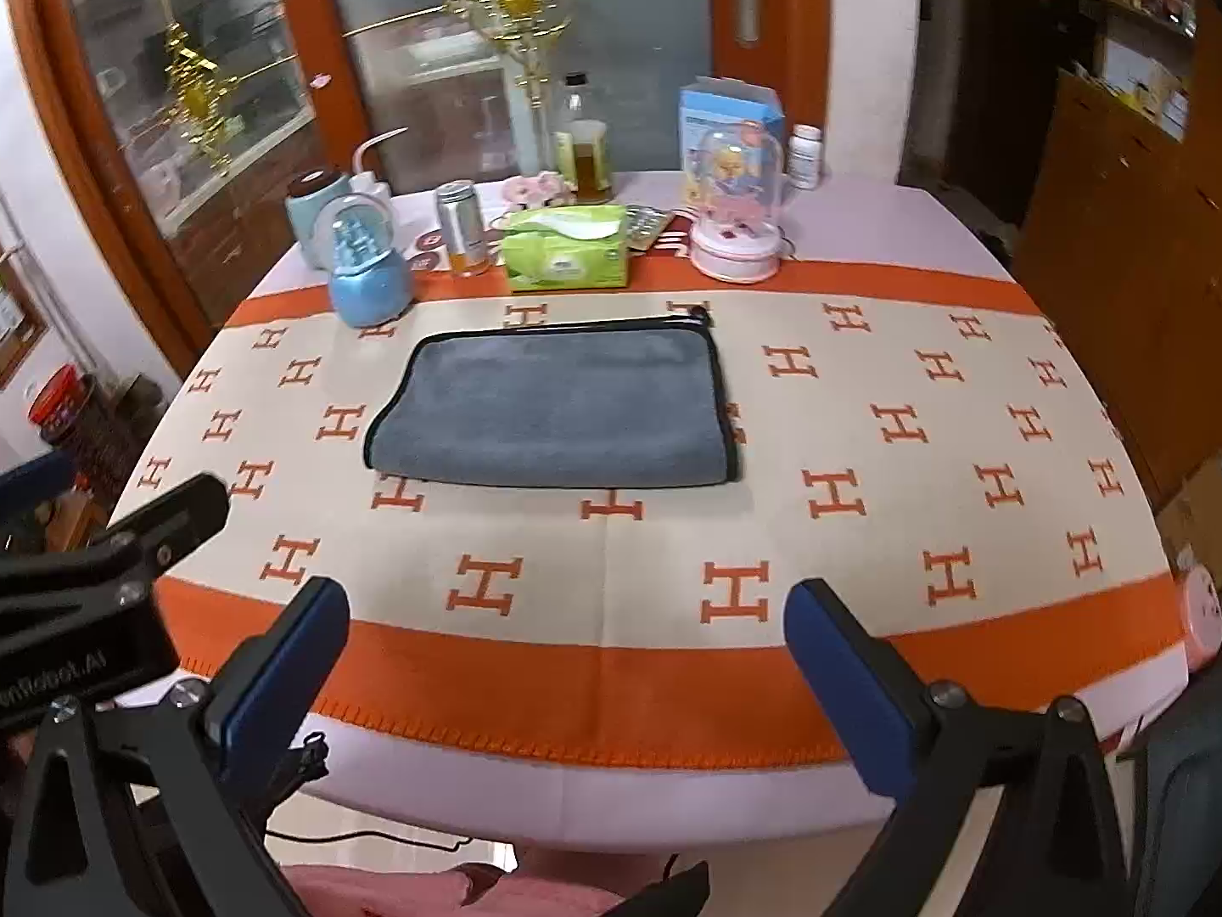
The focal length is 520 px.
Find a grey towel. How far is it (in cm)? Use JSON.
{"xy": [608, 402], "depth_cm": 43.2}
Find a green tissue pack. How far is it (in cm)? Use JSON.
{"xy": [562, 245], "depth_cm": 52.4}
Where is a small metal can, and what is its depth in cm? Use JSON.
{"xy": [458, 204], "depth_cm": 54.9}
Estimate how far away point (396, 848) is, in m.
0.749
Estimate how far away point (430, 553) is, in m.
0.371
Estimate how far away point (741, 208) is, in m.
0.496
